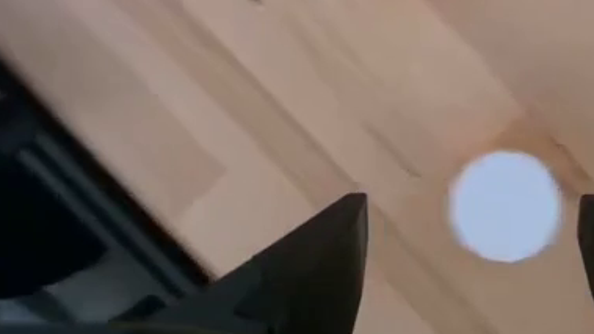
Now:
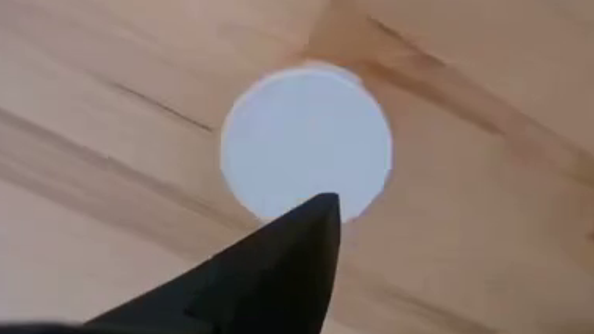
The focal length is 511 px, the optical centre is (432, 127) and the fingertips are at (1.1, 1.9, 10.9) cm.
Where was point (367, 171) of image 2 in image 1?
[534, 233]
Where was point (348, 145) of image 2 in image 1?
[528, 211]
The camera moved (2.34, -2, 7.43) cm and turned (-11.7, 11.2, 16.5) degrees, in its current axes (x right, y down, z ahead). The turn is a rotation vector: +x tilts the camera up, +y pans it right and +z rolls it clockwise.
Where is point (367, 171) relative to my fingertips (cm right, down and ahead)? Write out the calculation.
Match in image 1: (534, 233)
Lens distortion: small
With the camera's turn undone = (534, 233) rotated by (11.7, -11.2, -16.5) degrees = (443, 109)
Shift in x = 443 - 367 = 76 px
Pixels from centre = 443 - 432 = 11 px
Depth = (focal length * move right - pixels from centre * move ahead) / shift = (511 * 2.34 - 11 * 7.43) / 76 = (1195.74 - 81.73) / 76 = 1114.01 / 76 = 14.7 cm
Right of the camera = (x - centre x) * depth / focal length = (367 - 432) * 14.7 / 511 = -1.9 cm
Down from the camera = (y - centre y) * depth / focal length = (171 - 127) * 14.7 / 511 = 1.3 cm
From the fingertips = (right, down, depth) - fingertips = (-1.9, 1.3, 14.7) - (1.1, 1.9, 10.9) = (-3.0, -0.6, 3.8) cm
If I closed now, would that point be between the fingertips? no
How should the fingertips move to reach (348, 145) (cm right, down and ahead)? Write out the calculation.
Match in image 1: (528, 211)
Lens distortion: small
With the camera's turn undone = (528, 211) rotated by (11.7, -11.2, -16.5) degrees = (432, 91)
Shift in x = 432 - 348 = 84 px
Pixels from centre = 432 - 432 = 0 px
Depth = (focal length * move right - pixels from centre * move ahead) / shift = (511 * 2.34 - 0 * 7.43) / 84 = (1195.74 - 0) / 84 = 1195.74 / 84 = 14.2 cm
Right of the camera = (x - centre x) * depth / focal length = (348 - 432) * 14.2 / 511 = -2.3 cm
Down from the camera = (y - centre y) * depth / focal length = (145 - 127) * 14.2 / 511 = 0.5 cm
From the fingertips = (right, down, depth) - fingertips = (-2.3, 0.5, 14.2) - (1.1, 1.9, 10.9) = (-3.4, -1.4, 3.3) cm
If I closed now, would that point be between the fingertips? no
